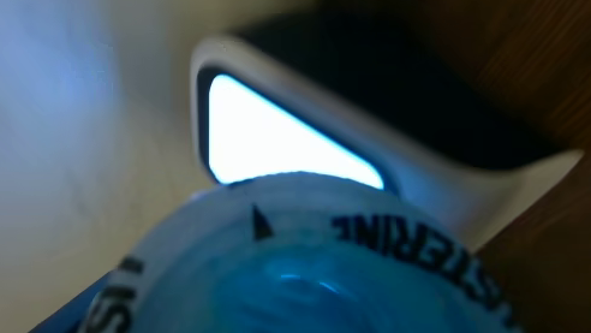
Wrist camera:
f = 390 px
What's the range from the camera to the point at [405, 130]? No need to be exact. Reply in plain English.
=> The distance between the camera and the point at [405, 130] comes out to 0.12 meters.
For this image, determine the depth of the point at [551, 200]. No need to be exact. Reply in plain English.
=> The distance from the camera to the point at [551, 200] is 0.15 meters.
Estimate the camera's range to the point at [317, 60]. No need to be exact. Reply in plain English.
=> The camera sees the point at [317, 60] at a depth of 0.14 meters.
